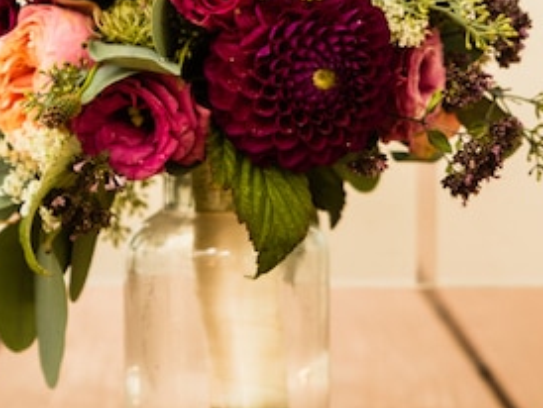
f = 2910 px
> Whats the length of the green leaf located at <50, 315>
(Unit: feet) Return JSON.
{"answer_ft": 0.2}
> What's the actual width across the burgundy dahlia bloom located at <304, 78> (feet)? Return JSON.
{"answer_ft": 0.3}
> Find the depth of the burgundy dahlia bloom located at <304, 78>. (Unit: feet) Return JSON.
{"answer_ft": 4.3}
